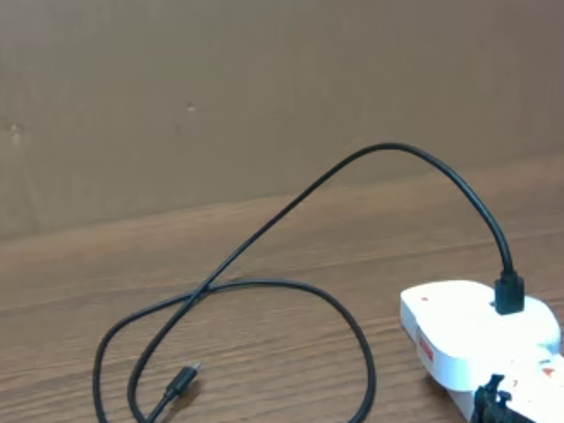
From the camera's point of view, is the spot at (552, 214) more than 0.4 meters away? Yes.
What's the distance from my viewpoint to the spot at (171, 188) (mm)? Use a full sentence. The spot at (171, 188) sits 614 millimeters from the camera.
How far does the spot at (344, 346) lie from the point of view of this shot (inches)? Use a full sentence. The distance between the lens and the spot at (344, 346) is 15.5 inches.
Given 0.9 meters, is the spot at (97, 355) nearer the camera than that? Yes.
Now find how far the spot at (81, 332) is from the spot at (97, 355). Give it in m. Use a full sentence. The actual distance between the spot at (97, 355) and the spot at (81, 332) is close to 0.039 meters.
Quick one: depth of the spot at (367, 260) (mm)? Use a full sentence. Measured from the camera, the spot at (367, 260) is 493 millimeters away.
